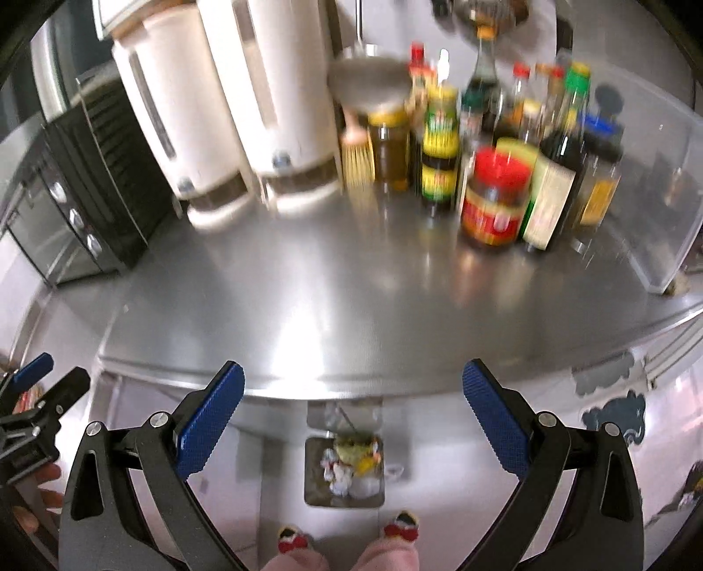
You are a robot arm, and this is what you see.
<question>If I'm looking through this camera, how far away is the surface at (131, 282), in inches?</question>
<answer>Looking through the camera, the surface at (131, 282) is about 14.8 in away.</answer>
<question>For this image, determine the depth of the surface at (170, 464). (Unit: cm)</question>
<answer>The surface at (170, 464) appears at a camera distance of 4.7 cm.</answer>
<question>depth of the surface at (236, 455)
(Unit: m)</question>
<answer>Relative to the camera, the surface at (236, 455) sits at a depth of 0.651 m.</answer>
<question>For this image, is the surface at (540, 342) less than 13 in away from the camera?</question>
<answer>yes</answer>
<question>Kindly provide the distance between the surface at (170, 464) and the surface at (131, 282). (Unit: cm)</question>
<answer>The real-world distance between the surface at (170, 464) and the surface at (131, 282) is approximately 49.0 cm.</answer>
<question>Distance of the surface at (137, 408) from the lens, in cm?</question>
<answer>The surface at (137, 408) lies at roughly 33.2 cm from the camera.</answer>
